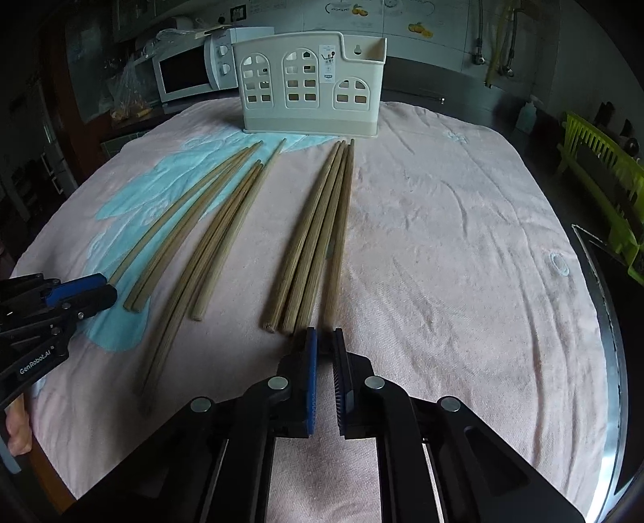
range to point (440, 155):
26.4 cm.
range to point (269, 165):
23.0 cm.
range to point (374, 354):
12.2 cm.
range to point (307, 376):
8.5 cm.
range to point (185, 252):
16.8 cm.
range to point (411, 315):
13.6 cm.
